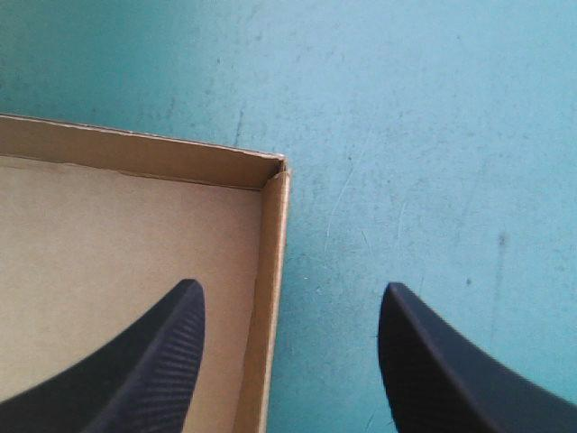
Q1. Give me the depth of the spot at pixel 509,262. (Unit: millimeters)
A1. 310 mm

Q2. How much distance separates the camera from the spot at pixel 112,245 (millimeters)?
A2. 285 mm

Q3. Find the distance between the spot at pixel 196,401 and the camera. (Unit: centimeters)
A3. 27.9 cm

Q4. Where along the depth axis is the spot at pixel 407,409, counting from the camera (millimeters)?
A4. 99 mm

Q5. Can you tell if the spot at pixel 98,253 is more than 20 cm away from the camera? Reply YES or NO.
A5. YES

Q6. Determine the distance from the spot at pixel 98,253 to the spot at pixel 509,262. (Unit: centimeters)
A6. 27.4 cm

